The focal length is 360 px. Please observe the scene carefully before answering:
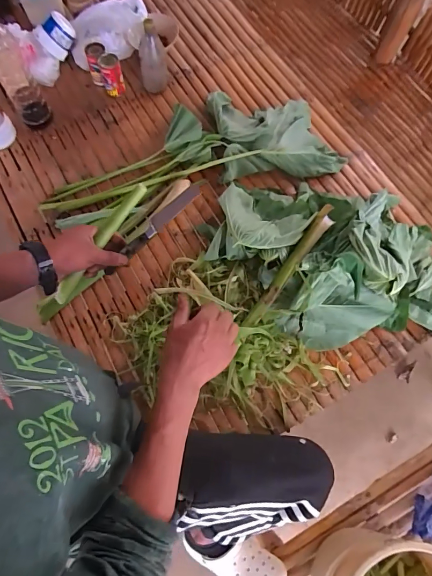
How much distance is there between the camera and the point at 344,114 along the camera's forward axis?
1.517m

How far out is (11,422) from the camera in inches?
9.90

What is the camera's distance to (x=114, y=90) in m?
0.991

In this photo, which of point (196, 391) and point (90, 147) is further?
point (90, 147)

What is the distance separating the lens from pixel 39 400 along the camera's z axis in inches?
11.89

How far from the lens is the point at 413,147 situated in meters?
1.459

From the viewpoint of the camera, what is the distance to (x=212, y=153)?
3.063ft

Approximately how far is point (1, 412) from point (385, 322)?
74.3cm

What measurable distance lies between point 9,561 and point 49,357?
0.213 m

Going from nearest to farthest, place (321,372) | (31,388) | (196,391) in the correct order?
(31,388)
(196,391)
(321,372)

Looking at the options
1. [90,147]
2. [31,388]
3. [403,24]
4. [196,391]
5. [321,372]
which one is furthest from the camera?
[403,24]

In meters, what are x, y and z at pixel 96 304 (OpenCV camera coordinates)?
(-0.266, 0.038, 0.794)

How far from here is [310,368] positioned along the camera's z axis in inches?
29.46

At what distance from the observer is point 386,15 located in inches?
62.22

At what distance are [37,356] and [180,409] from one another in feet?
0.610

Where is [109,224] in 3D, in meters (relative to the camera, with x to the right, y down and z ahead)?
(-0.179, -0.105, 0.605)

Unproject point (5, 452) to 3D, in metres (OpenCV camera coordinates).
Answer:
(-0.142, 0.111, 0.232)

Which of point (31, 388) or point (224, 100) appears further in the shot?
point (224, 100)

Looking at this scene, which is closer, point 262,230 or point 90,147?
point 262,230

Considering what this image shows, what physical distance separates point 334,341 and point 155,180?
56.8 cm

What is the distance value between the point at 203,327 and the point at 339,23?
1736 millimetres

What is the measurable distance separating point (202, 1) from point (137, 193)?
92.0cm

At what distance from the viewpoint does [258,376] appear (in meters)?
0.740
